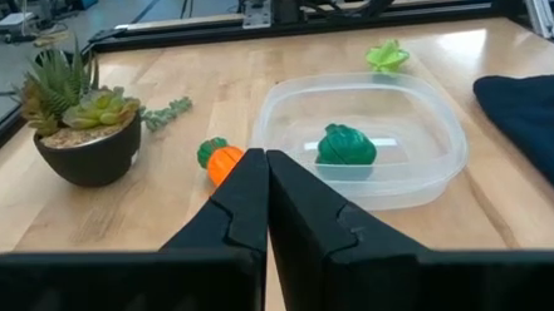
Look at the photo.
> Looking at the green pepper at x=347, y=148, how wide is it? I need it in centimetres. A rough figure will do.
About 4 centimetres across.
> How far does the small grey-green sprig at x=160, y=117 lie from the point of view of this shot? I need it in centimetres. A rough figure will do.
It's about 49 centimetres away.
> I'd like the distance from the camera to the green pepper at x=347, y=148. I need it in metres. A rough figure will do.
About 0.33 metres.
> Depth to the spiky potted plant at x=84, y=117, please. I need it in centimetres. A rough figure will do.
38 centimetres from the camera.
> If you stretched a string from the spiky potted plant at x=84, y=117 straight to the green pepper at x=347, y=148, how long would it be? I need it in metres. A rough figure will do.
~0.24 metres
